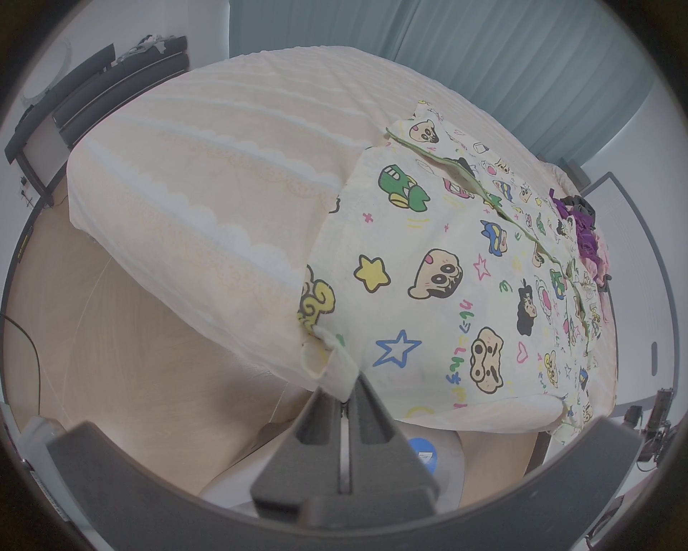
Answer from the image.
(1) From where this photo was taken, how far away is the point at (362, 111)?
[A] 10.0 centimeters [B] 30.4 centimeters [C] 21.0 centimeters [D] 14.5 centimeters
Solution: [C]
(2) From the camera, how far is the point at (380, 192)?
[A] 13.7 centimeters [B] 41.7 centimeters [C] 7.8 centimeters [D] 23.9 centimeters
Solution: [A]
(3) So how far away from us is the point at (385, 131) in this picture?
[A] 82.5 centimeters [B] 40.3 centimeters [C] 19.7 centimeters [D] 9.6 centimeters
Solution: [C]
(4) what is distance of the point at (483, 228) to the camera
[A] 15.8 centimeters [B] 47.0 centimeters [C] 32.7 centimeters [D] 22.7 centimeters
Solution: [A]
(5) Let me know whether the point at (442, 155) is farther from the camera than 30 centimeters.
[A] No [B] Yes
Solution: [A]
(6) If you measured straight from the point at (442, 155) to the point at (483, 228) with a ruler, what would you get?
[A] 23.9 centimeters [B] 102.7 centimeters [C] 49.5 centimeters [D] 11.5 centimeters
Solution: [D]
